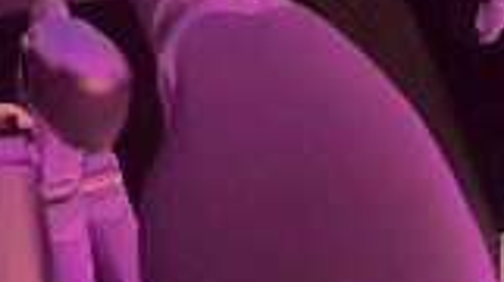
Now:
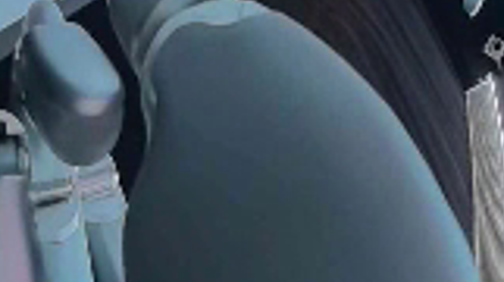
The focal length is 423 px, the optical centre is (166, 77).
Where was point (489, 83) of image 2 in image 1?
out of view
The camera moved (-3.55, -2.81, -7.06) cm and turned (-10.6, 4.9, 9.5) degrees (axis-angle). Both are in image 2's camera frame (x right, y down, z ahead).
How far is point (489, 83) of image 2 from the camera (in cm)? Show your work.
Match in image 1: out of view, so can't triangulate
Estimated depth: about 246.9 cm
